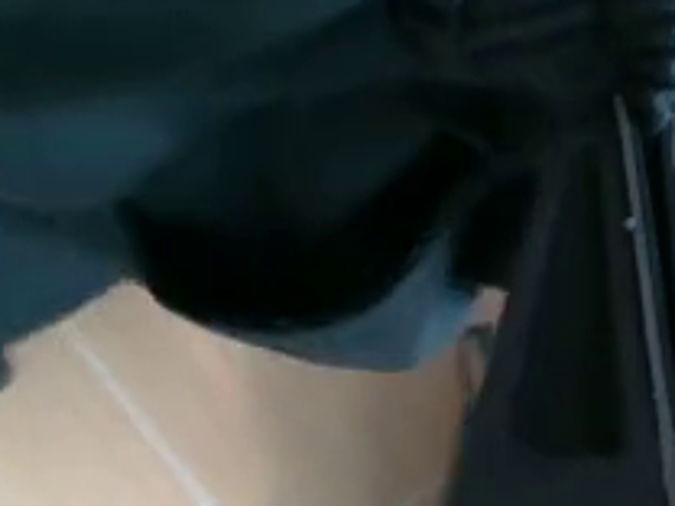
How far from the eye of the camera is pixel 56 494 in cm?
124.7

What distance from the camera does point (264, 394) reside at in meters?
1.229

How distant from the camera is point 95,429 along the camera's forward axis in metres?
1.247

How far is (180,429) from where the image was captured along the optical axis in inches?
48.64

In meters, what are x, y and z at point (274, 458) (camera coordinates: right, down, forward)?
(-0.062, 0.224, 1.222)

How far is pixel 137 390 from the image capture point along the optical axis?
124.4cm

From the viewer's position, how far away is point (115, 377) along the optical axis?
1249 millimetres

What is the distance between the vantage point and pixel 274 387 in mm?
1227

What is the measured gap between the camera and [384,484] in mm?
1208

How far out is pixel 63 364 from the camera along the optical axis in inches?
49.43
